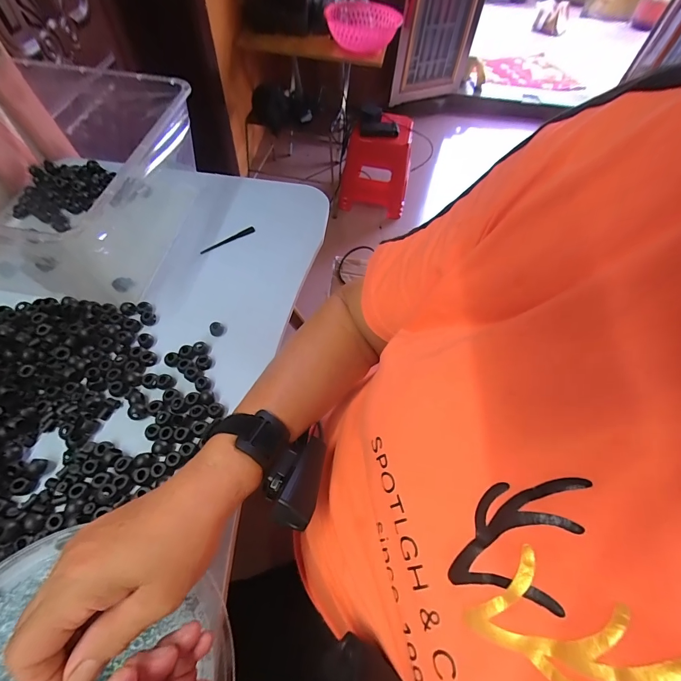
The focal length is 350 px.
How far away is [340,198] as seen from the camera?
165.2 cm

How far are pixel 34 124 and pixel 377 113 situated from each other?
129.8cm

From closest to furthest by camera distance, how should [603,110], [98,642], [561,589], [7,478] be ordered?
1. [561,589]
2. [603,110]
3. [98,642]
4. [7,478]

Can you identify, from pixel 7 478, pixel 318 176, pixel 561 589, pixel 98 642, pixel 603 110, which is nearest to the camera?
pixel 561 589

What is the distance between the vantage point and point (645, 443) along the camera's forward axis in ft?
0.44

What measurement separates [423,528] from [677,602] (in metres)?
0.10

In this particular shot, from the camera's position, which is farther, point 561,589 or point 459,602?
point 459,602

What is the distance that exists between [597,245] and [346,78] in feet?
8.65

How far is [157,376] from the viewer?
391mm

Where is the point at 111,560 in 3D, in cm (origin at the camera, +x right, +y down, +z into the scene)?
(-12.5, 12.0, 18.9)

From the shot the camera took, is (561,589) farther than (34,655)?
No

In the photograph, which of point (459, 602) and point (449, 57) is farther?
point (449, 57)

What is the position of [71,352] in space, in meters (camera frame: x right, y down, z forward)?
(-0.308, 0.014, 0.397)

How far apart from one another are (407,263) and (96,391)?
36.2 centimetres

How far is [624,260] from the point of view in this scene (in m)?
0.15

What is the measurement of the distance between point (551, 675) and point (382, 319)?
214 millimetres

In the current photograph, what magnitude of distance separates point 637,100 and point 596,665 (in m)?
0.23

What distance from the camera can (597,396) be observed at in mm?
145

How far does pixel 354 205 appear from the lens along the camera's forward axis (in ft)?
5.53

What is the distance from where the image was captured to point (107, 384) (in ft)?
1.27

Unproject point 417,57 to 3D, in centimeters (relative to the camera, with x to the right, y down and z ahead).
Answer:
(41.1, -151.9, 186.3)

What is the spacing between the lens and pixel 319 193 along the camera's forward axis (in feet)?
1.91

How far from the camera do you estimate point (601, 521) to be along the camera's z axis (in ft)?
0.46
